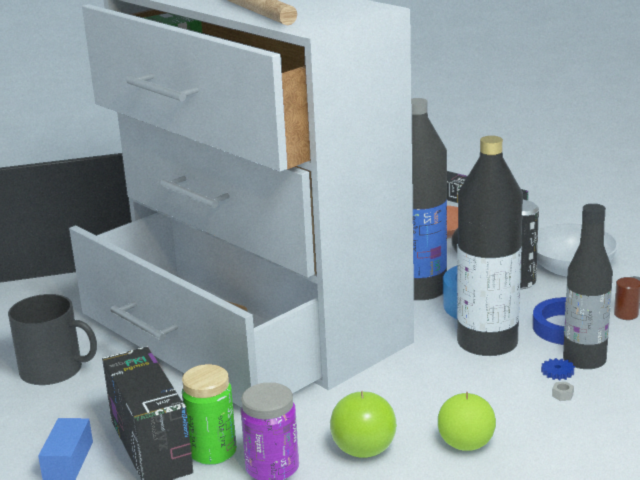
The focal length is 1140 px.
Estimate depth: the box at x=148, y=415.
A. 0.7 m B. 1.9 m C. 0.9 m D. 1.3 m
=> D
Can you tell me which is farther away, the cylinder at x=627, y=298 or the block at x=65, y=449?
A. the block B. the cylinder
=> B
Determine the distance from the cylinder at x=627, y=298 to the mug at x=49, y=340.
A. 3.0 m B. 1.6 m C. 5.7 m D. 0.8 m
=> D
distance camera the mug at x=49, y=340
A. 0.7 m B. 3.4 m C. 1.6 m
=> C
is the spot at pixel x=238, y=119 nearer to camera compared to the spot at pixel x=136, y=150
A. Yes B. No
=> A
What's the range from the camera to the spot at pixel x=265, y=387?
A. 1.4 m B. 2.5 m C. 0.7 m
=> A
